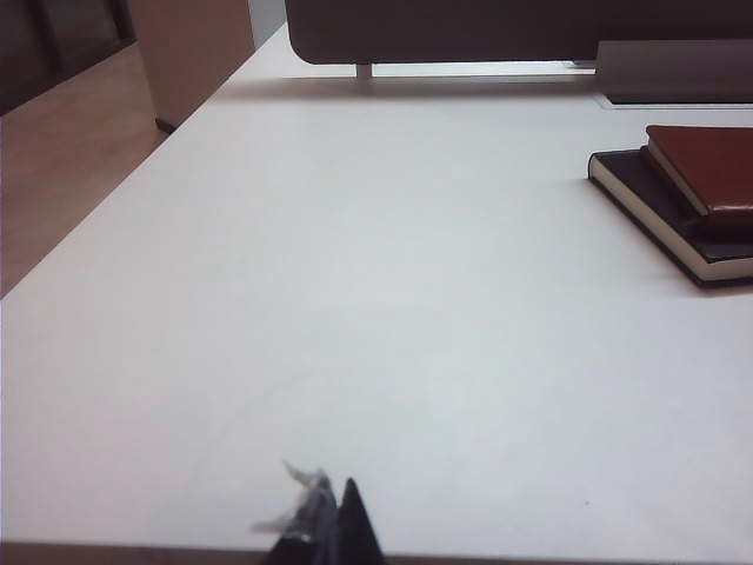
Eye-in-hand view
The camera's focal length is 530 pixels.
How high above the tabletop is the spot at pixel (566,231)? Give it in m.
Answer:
0.000
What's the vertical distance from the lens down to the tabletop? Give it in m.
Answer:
0.213
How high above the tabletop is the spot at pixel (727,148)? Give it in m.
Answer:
0.045
